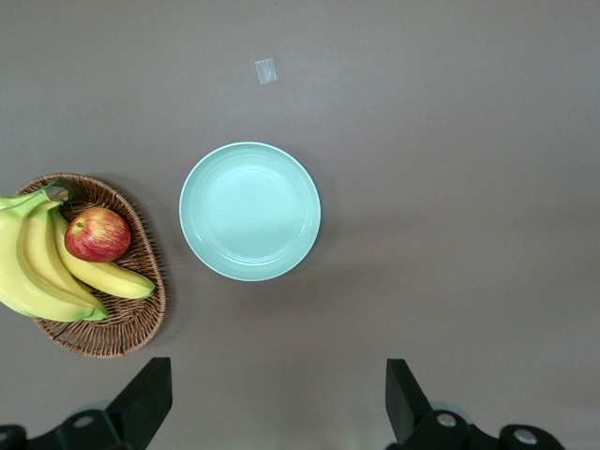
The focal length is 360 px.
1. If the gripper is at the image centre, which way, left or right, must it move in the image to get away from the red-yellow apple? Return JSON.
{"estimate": "right"}
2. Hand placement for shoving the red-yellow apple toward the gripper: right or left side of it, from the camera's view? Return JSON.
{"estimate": "left"}
